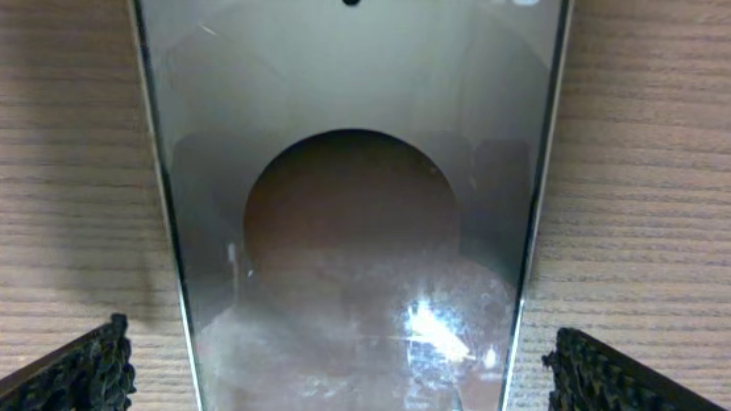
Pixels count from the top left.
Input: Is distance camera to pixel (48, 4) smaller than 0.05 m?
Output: no
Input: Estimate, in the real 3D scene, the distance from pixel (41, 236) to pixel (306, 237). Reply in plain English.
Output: Straight-line distance, pixel (41, 236) to pixel (306, 237): 63 mm.
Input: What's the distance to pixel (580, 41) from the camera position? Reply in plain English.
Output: From the lens, pixel (580, 41) is about 89 mm away.
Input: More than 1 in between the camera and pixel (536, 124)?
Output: yes
